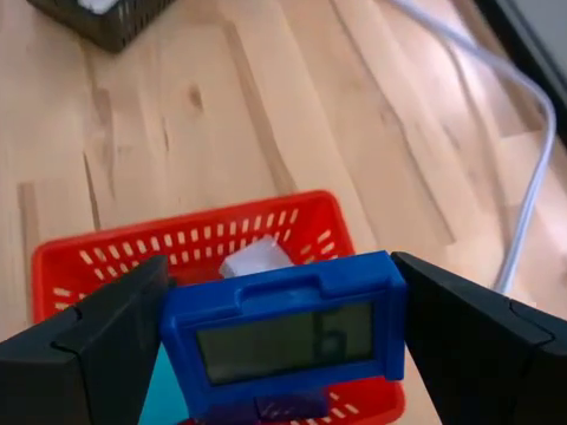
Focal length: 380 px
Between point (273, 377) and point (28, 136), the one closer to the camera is point (273, 377).
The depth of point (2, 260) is 21.8 centimeters.
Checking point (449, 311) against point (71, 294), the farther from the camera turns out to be point (71, 294).
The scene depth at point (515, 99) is 33.9 centimeters.
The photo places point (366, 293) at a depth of 9.1 centimeters.
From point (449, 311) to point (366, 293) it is 1.7 centimeters.
